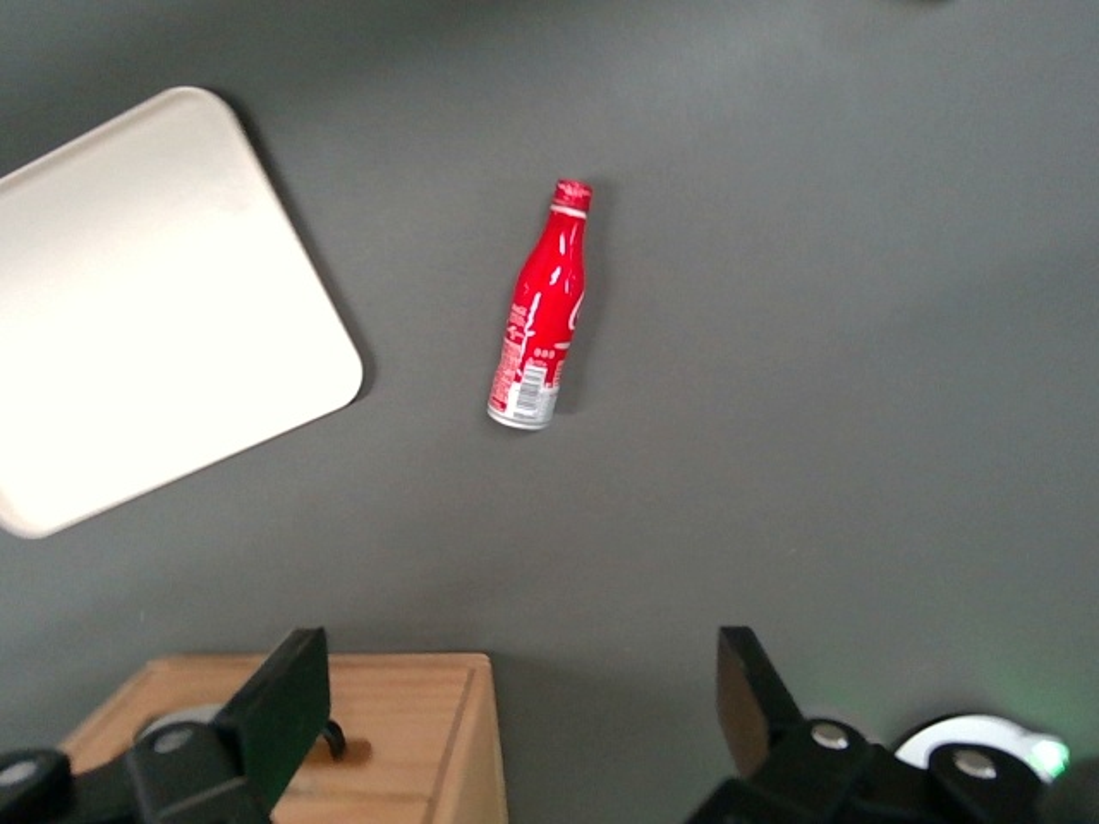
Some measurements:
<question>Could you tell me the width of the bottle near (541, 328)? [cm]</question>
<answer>About 5.1cm.</answer>
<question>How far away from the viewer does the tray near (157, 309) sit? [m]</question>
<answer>About 0.542m.</answer>
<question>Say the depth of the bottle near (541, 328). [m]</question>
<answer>The camera is 0.488m from the bottle near (541, 328).</answer>
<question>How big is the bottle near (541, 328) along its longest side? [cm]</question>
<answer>Roughly 18.7cm at its longest.</answer>
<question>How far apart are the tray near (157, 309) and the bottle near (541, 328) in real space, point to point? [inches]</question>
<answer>Somewhere around 12.8in.</answer>
